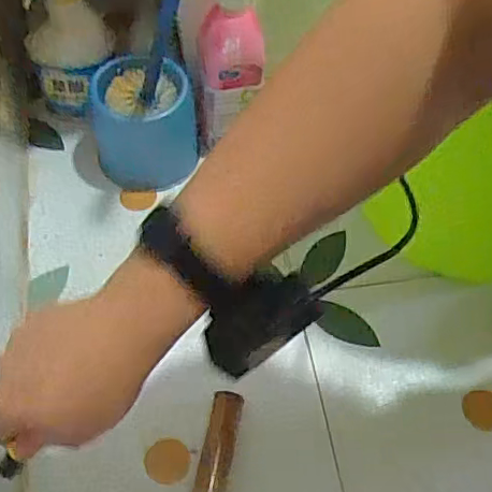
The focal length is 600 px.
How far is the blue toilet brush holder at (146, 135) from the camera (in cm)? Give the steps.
Edges: (140, 56), (140, 191)
Real size ~ 14.8 cm
Size in the image = 191 - 56 = 135 px
Depth = focal length * real size / size in the image = 600 * 14.8 / 135 = 65.8 cm
